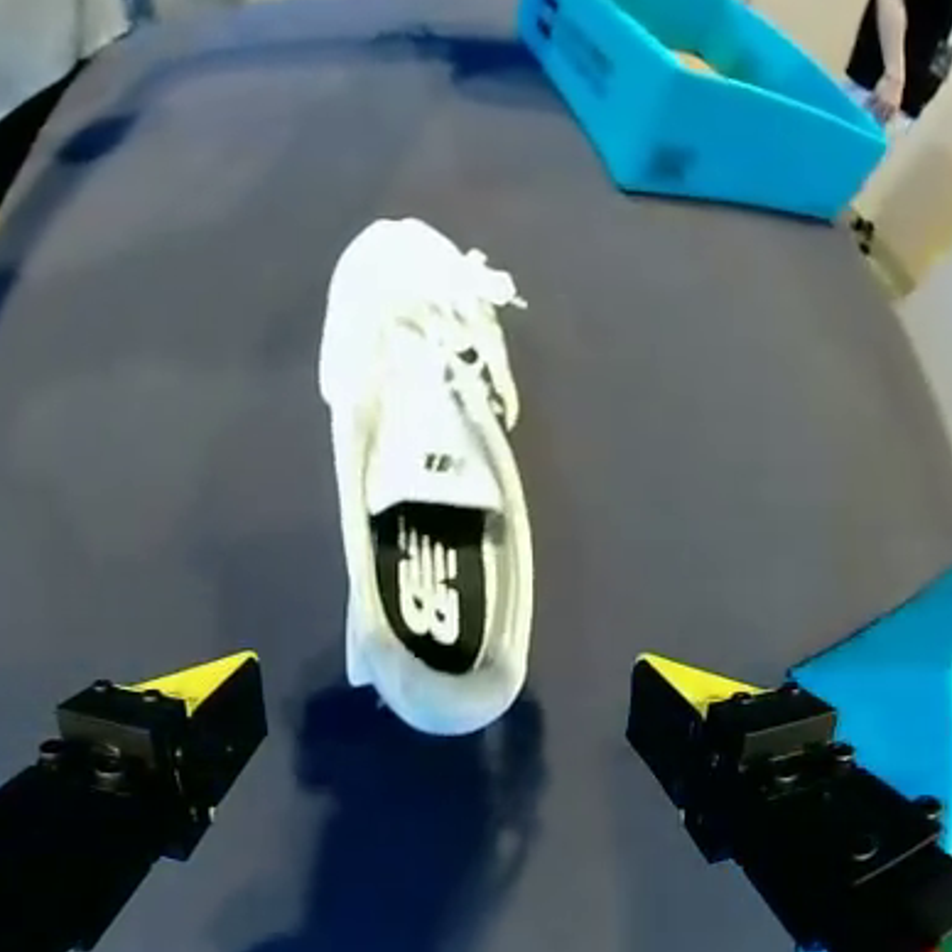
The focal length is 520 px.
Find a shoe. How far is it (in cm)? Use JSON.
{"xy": [410, 369], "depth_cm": 22.1}
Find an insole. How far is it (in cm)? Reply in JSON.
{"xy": [428, 545], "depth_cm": 24.7}
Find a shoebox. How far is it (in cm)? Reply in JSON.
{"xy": [695, 99], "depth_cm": 28.7}
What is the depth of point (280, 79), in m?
0.424
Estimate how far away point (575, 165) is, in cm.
39.8
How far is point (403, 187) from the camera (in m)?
0.372
